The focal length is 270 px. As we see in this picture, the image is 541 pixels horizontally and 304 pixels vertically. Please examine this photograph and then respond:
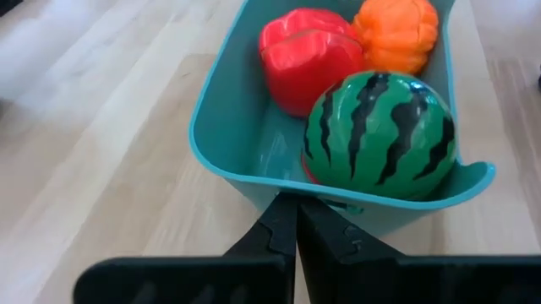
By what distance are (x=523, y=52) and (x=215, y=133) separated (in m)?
0.24

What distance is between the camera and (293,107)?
0.535 feet

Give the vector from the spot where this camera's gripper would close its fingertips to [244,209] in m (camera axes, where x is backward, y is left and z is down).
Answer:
(-0.049, 0.026, 0.013)

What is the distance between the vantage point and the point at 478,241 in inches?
5.21

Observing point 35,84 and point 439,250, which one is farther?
point 35,84

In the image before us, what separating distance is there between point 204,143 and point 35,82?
0.27 metres

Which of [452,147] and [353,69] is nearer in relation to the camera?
[452,147]

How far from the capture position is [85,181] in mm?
187

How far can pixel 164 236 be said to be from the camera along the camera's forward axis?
15.5cm

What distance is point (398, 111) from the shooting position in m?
0.10

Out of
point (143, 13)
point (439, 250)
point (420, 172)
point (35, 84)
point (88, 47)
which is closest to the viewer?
point (420, 172)

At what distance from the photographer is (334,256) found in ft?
0.20

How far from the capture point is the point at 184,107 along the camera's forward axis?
218mm

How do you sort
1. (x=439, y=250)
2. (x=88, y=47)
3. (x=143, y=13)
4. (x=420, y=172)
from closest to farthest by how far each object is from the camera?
(x=420, y=172), (x=439, y=250), (x=88, y=47), (x=143, y=13)

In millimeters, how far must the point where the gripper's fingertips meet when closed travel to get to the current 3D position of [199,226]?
73

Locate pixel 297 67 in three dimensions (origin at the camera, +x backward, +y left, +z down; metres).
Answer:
(-0.143, -0.013, -0.045)

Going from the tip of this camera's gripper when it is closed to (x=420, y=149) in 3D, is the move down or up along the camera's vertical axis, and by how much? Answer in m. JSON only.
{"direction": "up", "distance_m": 0.021}

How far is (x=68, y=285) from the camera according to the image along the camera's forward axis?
0.479ft

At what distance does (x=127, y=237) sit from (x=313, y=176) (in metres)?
0.12

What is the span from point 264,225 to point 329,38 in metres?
0.11

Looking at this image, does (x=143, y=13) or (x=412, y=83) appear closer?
(x=412, y=83)

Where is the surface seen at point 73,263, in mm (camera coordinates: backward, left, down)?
(-153, 112, 62)

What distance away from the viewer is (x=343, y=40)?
0.470 ft

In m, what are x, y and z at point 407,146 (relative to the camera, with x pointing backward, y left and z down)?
(-0.095, -0.047, -0.003)

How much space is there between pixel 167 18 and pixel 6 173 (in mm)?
220

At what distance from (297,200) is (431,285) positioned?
59 mm

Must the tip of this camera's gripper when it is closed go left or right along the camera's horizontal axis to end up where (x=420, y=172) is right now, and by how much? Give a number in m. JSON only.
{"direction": "right", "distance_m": 0.043}
